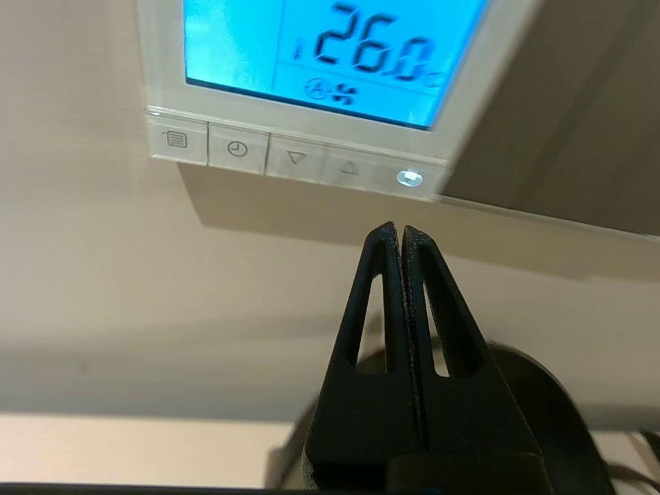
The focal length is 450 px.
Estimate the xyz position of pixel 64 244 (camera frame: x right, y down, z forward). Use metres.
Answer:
(-0.103, -0.001, 0.180)

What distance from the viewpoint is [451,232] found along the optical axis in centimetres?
17.7

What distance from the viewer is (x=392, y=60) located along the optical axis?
4.23 inches

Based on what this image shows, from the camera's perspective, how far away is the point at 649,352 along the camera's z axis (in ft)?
0.85

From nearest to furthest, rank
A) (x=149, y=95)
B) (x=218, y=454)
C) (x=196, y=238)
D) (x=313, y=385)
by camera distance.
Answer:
(x=149, y=95)
(x=196, y=238)
(x=218, y=454)
(x=313, y=385)

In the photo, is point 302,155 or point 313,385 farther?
point 313,385

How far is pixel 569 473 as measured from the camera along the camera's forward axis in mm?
216

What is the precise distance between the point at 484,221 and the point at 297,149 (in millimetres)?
86

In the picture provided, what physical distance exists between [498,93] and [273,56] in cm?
5.9

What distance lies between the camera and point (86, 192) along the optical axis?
16.1 cm

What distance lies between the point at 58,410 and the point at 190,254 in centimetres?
18.8

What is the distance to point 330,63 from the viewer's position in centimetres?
10.8

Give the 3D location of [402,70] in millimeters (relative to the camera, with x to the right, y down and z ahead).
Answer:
(18, -44, 109)

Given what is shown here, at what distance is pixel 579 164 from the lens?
133 millimetres

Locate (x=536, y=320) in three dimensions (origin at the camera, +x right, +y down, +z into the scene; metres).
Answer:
(0.110, 0.039, 0.229)

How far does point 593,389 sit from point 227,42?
0.32 m

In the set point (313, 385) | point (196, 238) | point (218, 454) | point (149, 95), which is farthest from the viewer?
point (313, 385)

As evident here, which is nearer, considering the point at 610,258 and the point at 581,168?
the point at 581,168

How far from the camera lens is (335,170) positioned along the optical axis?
0.13 meters

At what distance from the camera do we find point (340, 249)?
0.18m

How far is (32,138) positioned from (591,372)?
12.46 inches

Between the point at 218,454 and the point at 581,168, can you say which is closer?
the point at 581,168

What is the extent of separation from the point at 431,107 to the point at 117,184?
0.356ft
